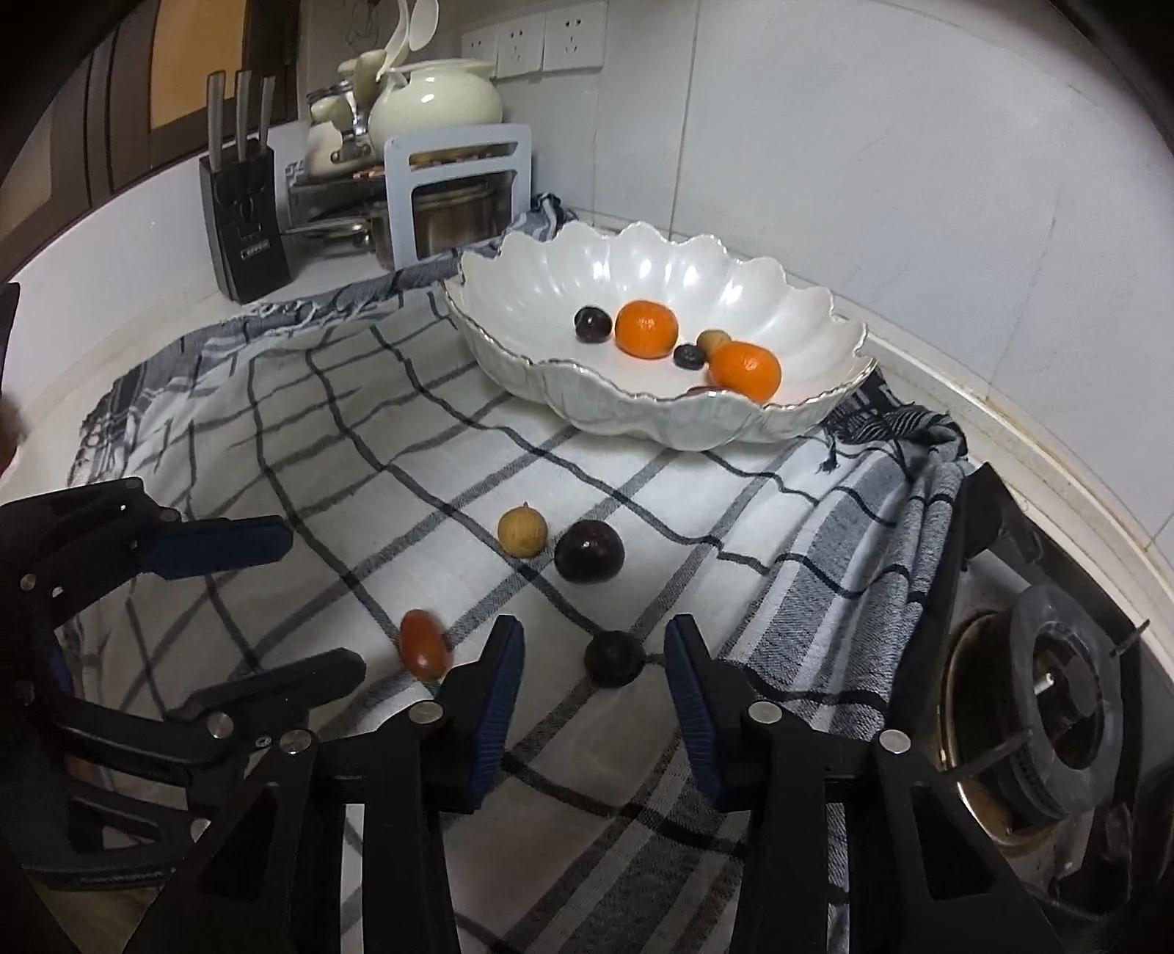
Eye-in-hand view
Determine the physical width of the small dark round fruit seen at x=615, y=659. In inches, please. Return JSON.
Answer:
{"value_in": 0.9}
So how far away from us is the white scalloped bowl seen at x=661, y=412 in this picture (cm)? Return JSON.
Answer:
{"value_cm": 18.7}
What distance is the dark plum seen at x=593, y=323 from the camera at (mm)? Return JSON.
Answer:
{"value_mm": 303}
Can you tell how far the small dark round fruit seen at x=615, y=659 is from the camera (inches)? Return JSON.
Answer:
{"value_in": 6.2}
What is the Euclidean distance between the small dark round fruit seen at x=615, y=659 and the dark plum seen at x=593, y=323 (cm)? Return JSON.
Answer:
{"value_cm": 23.5}
